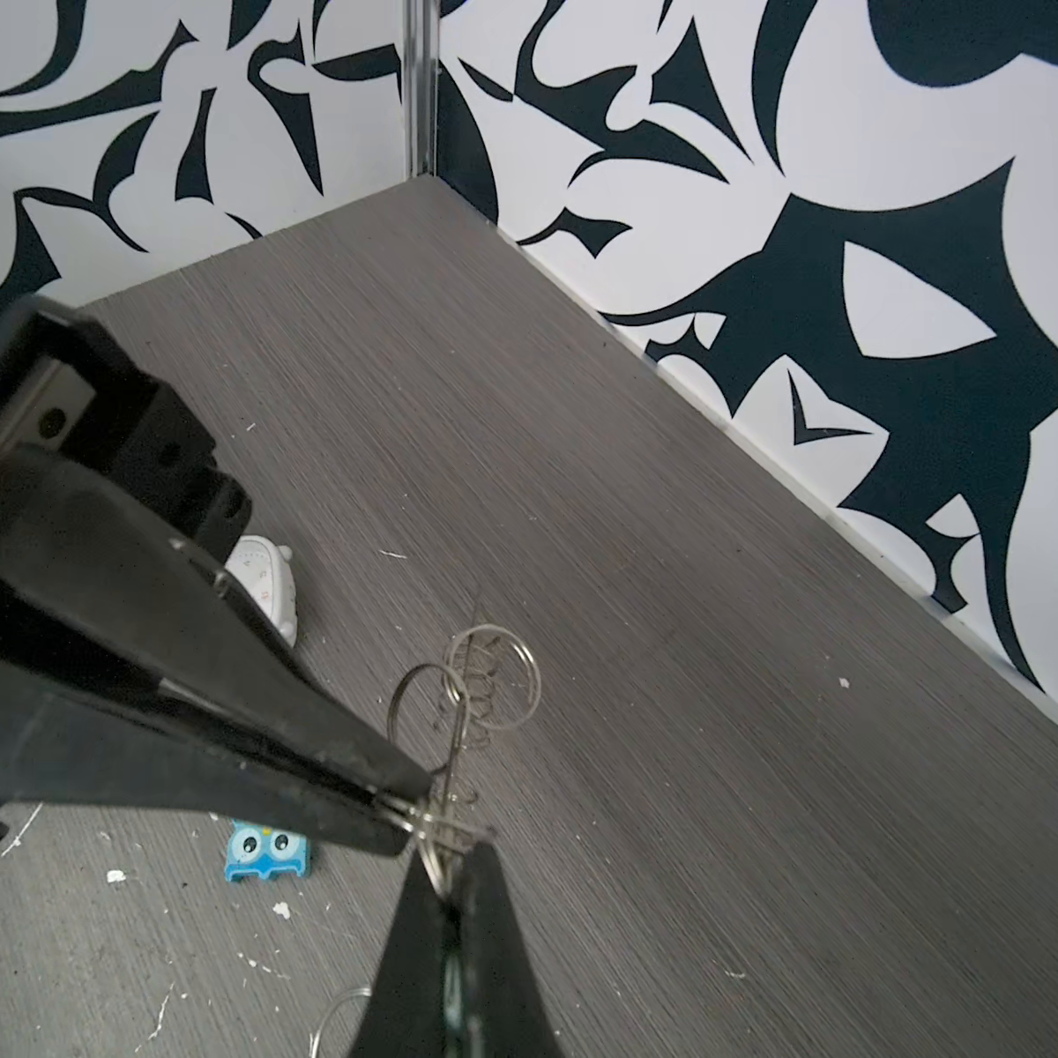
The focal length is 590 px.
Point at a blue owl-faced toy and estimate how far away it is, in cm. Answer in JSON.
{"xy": [264, 850], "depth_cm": 35.7}
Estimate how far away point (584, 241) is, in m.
0.658
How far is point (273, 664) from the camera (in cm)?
10.1
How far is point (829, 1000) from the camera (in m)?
0.345
